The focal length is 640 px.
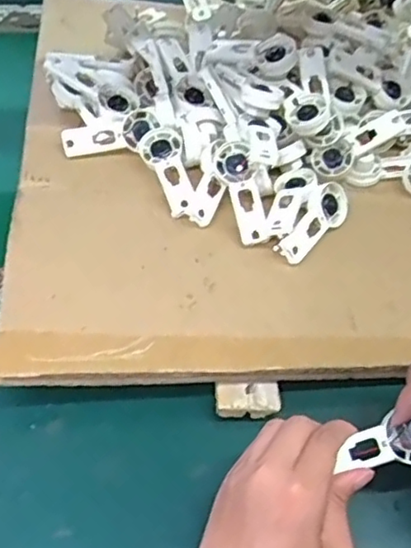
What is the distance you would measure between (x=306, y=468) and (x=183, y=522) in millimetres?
126

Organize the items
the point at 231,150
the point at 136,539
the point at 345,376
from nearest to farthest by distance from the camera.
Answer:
the point at 136,539
the point at 345,376
the point at 231,150

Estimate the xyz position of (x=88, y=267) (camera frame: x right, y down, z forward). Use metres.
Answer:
(-0.095, -0.005, 0.527)

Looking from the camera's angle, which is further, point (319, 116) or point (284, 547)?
point (319, 116)

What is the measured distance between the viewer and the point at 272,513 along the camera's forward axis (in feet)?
1.168

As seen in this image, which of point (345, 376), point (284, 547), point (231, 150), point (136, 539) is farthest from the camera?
point (231, 150)

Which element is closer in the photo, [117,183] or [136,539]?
[136,539]

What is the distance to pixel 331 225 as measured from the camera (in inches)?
22.86

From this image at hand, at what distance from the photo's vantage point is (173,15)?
0.792 meters

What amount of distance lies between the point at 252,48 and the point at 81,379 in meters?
0.359

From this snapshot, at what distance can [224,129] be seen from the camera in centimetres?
62.1

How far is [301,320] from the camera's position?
1.671 ft

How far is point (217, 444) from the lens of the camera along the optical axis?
1.539 feet

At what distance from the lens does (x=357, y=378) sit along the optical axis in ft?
1.607

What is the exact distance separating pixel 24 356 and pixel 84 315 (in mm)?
58

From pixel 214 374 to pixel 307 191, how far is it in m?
0.205

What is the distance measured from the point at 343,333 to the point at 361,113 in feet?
0.886

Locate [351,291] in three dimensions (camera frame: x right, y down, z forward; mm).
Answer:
(125, 15, 542)

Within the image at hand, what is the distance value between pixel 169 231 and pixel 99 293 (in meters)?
0.088

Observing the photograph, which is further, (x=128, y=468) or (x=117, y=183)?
(x=117, y=183)

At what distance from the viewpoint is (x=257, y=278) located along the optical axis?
1.772 ft

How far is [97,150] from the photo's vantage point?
24.12 inches

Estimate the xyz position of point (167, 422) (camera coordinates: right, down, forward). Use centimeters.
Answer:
(-2.8, 11.1, 47.4)
